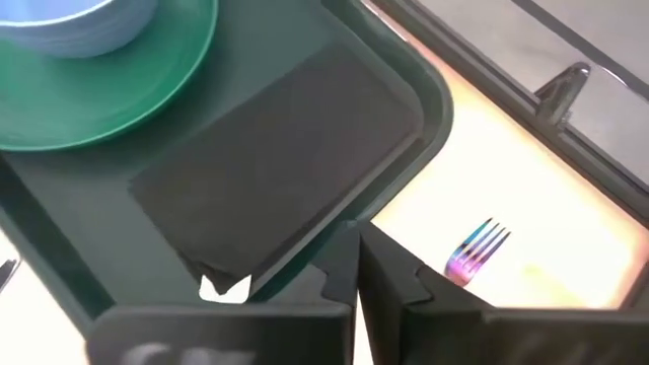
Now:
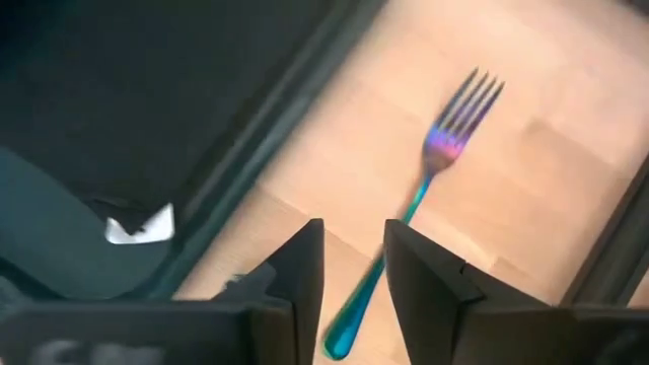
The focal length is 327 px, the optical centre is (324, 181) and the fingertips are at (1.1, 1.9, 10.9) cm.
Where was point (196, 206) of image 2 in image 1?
[264, 280]
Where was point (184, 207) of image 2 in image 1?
[256, 279]
